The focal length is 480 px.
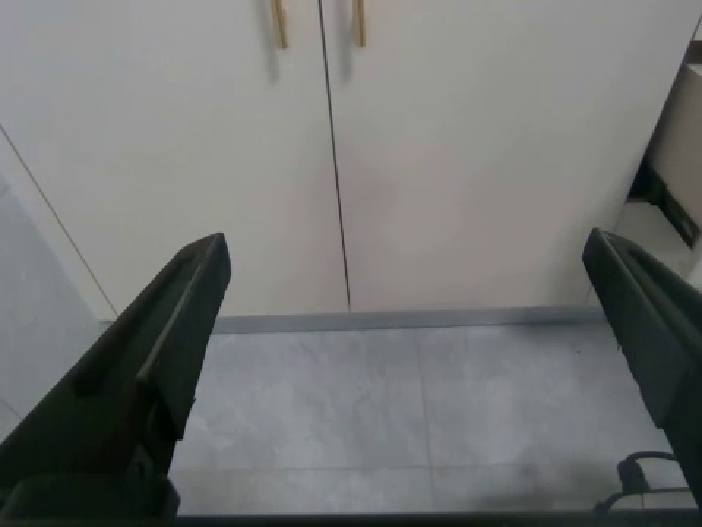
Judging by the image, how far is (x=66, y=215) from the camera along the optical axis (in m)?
0.661

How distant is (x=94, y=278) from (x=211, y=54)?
1.380 feet

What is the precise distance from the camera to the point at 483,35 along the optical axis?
50.7 centimetres

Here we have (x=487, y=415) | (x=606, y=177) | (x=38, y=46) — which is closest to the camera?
(x=38, y=46)

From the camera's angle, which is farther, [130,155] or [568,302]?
[568,302]

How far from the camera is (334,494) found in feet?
2.449

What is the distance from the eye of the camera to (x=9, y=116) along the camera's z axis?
557mm

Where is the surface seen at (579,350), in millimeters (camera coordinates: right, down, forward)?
(441, 167, 880)

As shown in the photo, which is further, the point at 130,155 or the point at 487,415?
the point at 487,415

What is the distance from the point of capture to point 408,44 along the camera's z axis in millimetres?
515

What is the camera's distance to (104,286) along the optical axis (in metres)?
0.761

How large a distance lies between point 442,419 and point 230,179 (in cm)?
53.3

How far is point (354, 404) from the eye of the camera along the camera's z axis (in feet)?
2.777

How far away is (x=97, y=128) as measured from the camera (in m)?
0.573

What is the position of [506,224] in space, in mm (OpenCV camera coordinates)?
(235, -59, 700)

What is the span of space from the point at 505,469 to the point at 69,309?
73.3cm

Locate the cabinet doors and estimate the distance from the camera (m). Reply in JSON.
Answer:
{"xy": [493, 132], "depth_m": 0.590}

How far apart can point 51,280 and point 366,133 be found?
1.640 feet
